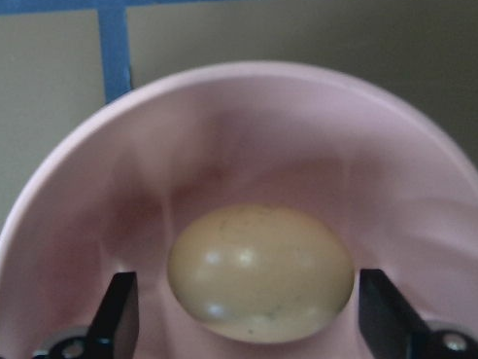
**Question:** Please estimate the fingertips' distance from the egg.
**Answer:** roughly 3.4 cm

